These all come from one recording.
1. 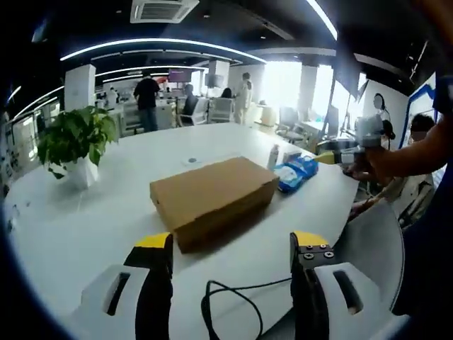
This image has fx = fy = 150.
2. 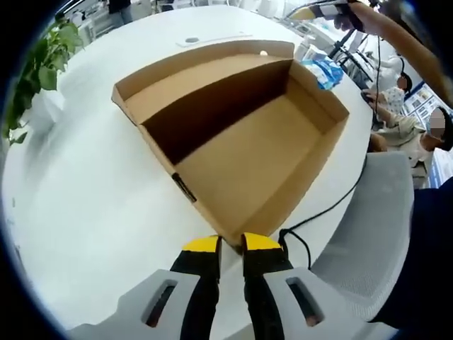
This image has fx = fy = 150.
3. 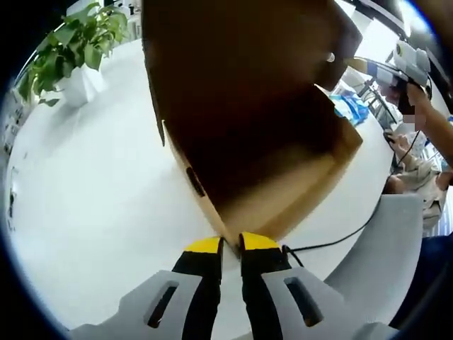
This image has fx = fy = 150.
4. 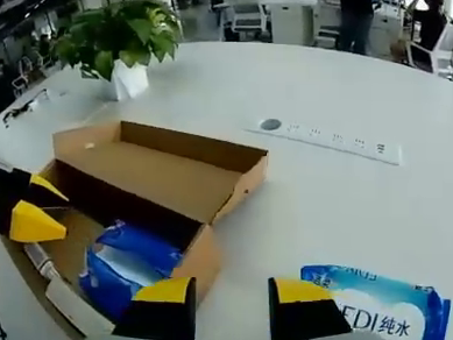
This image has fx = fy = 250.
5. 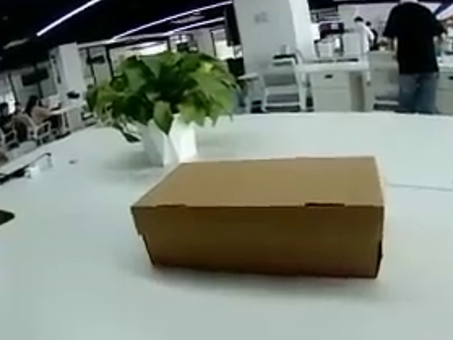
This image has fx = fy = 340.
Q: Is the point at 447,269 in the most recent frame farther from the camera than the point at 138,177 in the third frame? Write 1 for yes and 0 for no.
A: 1
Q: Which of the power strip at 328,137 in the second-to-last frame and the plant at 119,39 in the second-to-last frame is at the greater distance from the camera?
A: The plant
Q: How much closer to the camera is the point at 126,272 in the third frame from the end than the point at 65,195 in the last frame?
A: 0.68 meters
